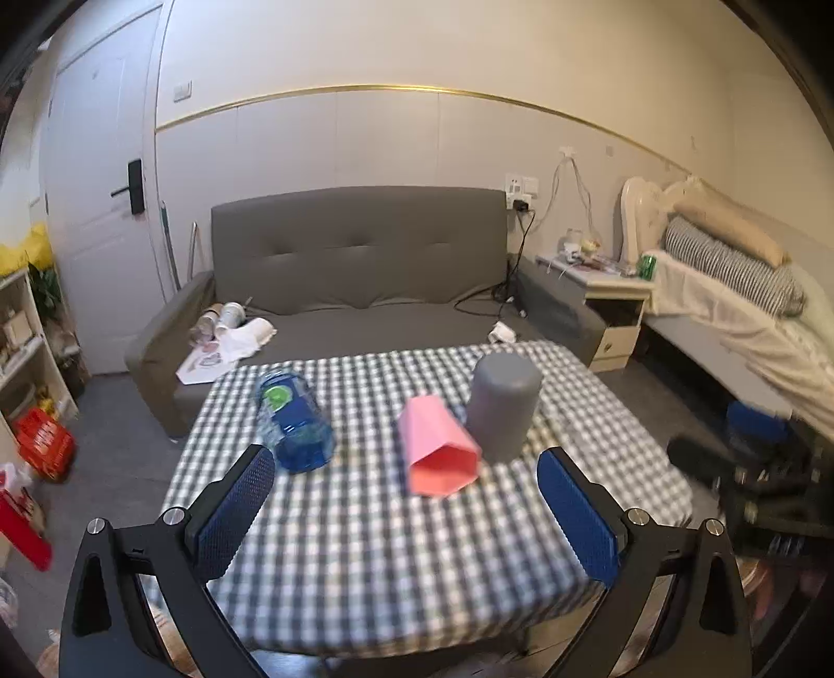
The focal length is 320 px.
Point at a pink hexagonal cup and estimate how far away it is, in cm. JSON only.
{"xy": [444, 464], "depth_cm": 29.1}
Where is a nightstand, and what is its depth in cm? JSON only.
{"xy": [621, 307], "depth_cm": 135.7}
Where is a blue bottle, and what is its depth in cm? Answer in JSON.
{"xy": [293, 427], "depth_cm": 27.6}
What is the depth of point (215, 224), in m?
0.993
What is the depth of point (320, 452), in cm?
30.2
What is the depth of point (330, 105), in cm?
92.5
